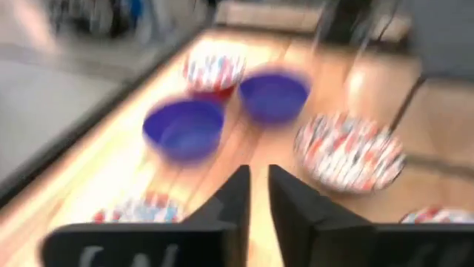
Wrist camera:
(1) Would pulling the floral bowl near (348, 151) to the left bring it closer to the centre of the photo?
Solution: Yes.
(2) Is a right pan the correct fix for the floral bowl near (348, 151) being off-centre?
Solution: Yes.
